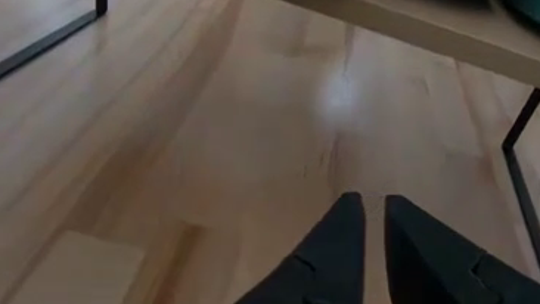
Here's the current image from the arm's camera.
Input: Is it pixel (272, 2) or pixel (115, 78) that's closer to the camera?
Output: pixel (115, 78)
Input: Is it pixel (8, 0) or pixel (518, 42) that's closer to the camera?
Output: pixel (518, 42)
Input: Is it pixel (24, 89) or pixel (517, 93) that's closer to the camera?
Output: pixel (24, 89)
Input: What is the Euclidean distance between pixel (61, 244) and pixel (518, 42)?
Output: 25.0cm
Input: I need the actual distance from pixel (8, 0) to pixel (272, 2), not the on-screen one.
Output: 30.5cm
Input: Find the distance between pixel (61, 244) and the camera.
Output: 26.1cm
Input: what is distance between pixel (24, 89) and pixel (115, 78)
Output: 6.5cm
